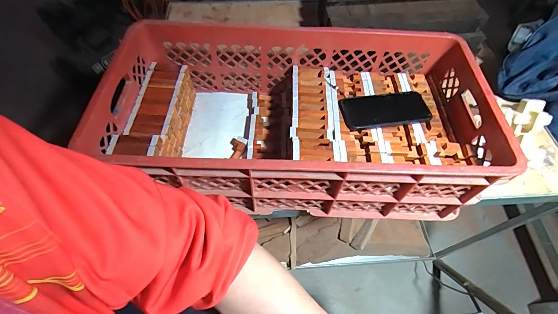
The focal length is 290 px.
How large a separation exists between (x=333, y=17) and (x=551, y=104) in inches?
21.64

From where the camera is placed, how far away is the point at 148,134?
49.3 cm

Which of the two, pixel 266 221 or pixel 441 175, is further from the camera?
pixel 266 221

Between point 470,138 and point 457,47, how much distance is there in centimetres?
19.3

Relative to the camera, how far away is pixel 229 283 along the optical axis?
29.1 cm

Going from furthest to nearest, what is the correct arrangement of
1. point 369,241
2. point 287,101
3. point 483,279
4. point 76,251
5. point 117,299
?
1. point 483,279
2. point 369,241
3. point 287,101
4. point 117,299
5. point 76,251

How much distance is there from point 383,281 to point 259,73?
101.2cm

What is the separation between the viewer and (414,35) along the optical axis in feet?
1.844

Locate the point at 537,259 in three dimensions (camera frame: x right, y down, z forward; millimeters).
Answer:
(1080, 430, 1190)

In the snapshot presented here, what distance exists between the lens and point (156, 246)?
9.37 inches

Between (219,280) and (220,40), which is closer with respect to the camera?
(219,280)

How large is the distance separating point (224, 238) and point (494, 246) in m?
1.400

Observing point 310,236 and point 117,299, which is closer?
point 117,299

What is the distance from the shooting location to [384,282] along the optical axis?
1191 millimetres

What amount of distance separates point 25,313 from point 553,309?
5.068 ft

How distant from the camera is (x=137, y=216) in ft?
0.772

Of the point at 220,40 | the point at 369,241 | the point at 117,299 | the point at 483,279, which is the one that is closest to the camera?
the point at 117,299

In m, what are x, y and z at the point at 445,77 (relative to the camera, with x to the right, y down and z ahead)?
(0.345, -0.165, 0.590)

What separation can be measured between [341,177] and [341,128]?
148mm

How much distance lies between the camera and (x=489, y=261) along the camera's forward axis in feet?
4.101

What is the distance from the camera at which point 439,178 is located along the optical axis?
0.415m

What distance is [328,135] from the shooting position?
525mm

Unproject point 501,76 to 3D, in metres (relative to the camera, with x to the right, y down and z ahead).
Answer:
(0.544, -0.197, 0.698)
